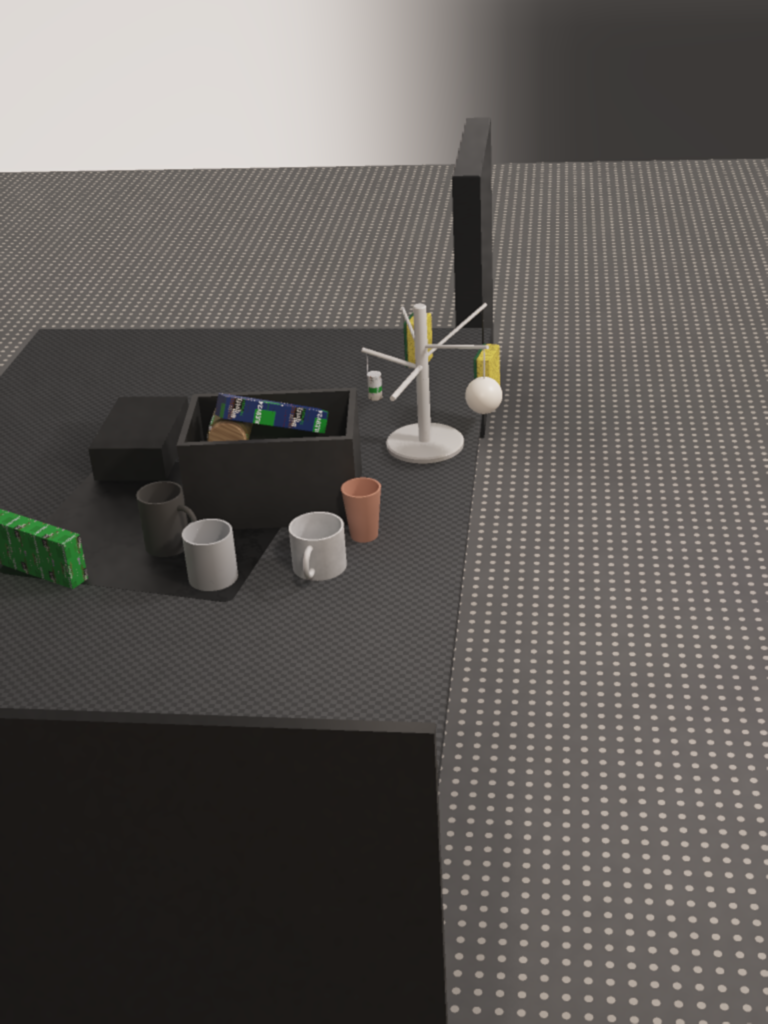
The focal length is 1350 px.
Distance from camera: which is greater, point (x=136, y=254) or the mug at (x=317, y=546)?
Point (x=136, y=254)

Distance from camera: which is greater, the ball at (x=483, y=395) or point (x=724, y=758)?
Point (x=724, y=758)

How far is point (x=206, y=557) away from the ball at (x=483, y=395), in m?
0.60 m

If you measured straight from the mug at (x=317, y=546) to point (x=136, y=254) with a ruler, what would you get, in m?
3.85 m

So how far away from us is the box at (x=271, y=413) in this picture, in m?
2.35 m

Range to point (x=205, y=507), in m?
2.36 m

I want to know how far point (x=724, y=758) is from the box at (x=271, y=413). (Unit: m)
1.25 m

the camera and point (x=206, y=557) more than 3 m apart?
No

